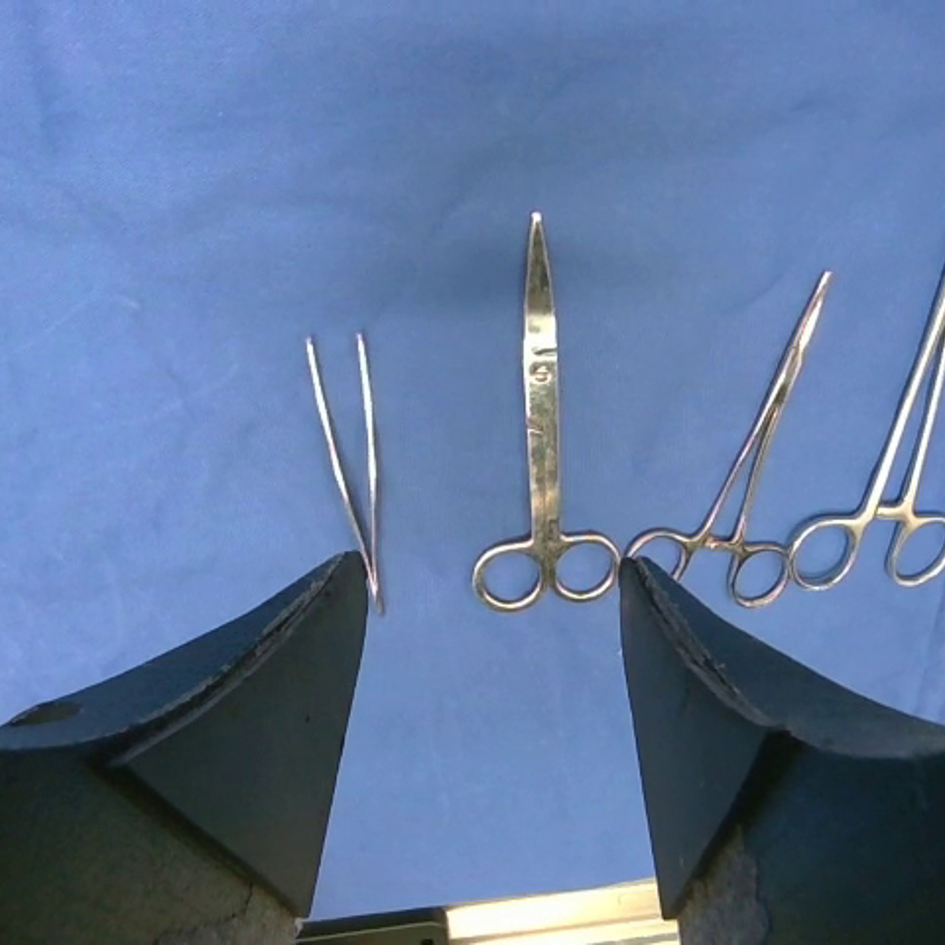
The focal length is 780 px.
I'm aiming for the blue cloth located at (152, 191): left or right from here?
left
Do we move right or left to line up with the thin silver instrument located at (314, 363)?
left
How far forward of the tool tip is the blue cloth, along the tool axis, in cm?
10.6
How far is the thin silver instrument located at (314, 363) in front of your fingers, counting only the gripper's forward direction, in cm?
9.1
